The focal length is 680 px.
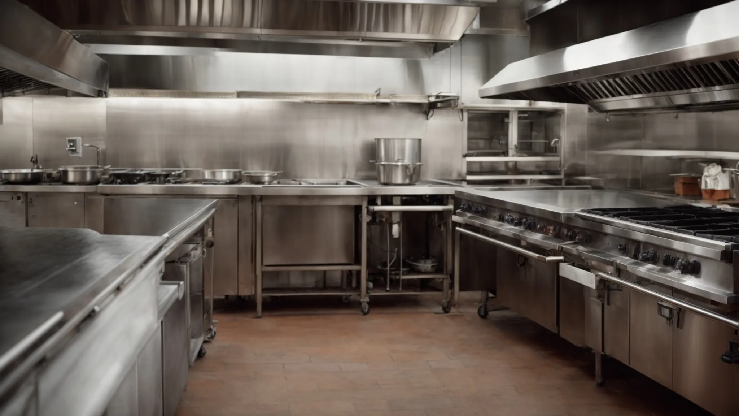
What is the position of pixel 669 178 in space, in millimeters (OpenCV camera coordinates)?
(2110, -207, 4781)

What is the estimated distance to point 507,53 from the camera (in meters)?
6.17

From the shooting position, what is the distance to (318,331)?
4613 mm

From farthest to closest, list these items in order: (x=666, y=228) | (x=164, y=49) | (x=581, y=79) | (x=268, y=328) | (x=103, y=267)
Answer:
(x=164, y=49), (x=268, y=328), (x=581, y=79), (x=666, y=228), (x=103, y=267)

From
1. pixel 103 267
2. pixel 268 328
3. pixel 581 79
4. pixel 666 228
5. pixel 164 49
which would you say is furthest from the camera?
pixel 164 49

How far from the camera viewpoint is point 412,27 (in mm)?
5449

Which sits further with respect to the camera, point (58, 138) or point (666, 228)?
point (58, 138)

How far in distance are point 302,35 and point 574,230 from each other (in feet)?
9.61

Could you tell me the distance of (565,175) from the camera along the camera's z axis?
6129mm

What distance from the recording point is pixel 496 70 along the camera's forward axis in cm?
616

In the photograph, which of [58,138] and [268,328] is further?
[58,138]

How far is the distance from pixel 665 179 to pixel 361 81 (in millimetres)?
2622

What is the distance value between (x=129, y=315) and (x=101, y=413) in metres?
0.32

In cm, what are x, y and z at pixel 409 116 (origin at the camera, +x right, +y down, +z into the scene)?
(36, -82, 610)

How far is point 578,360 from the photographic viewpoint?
13.1ft

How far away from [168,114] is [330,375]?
10.4 ft

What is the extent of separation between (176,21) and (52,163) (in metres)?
1.72

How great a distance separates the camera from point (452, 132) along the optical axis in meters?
6.17

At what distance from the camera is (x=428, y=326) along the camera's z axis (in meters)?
4.74

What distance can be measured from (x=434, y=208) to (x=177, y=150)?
237cm

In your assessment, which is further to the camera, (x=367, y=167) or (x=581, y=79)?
(x=367, y=167)

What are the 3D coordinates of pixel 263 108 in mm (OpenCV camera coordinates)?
(-924, -873, 5957)

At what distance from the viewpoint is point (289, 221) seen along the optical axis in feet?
17.0
